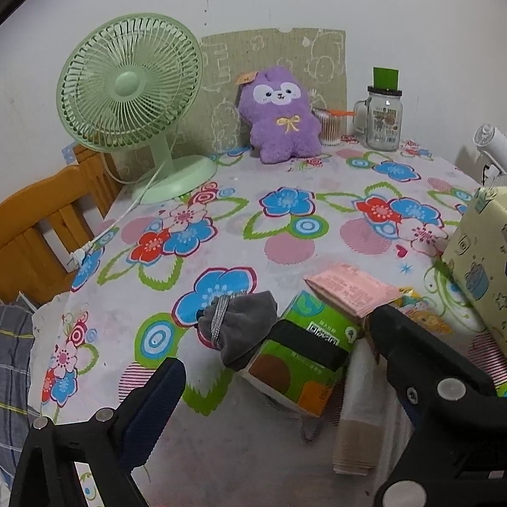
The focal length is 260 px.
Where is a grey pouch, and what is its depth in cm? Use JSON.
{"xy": [235, 324], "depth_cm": 17.8}
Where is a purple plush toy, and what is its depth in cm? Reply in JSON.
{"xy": [275, 105], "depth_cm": 39.6}
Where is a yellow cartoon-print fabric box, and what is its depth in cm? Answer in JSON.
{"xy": [494, 239], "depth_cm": 15.9}
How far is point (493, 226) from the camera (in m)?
0.157
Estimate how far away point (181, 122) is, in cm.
45.2
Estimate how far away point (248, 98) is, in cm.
40.1
